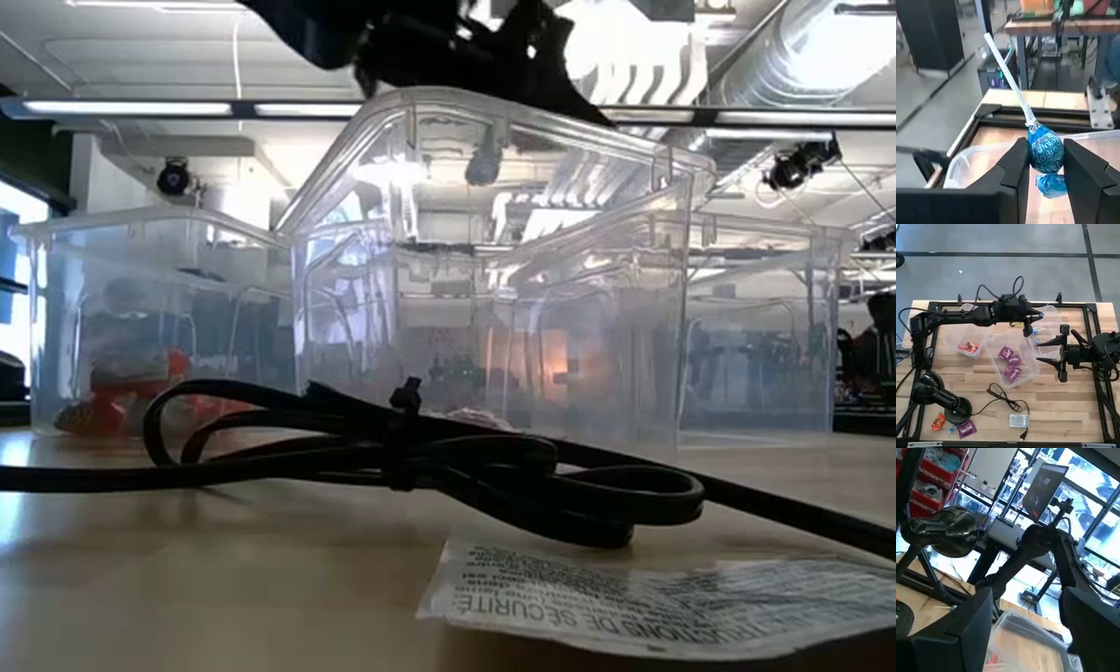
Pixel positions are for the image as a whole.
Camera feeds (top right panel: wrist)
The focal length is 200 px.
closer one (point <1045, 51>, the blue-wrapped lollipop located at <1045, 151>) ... the blue-wrapped lollipop located at <1045, 151>
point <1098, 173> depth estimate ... 6 cm
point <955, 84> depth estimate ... 278 cm
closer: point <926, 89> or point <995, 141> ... point <995, 141>
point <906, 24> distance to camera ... 281 cm
